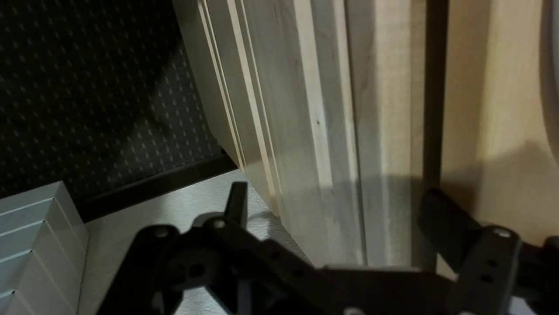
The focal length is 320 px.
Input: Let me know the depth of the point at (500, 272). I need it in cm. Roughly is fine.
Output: Estimated at 9 cm.
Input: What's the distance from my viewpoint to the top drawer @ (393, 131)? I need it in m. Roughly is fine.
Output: The camera is 0.15 m from the top drawer @ (393, 131).
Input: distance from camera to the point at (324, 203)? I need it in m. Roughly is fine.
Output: Looks like 0.24 m.
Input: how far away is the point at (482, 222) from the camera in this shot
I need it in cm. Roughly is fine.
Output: Looks like 15 cm.
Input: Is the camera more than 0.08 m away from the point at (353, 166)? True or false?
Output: True
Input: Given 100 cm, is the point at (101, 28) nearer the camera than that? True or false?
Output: True
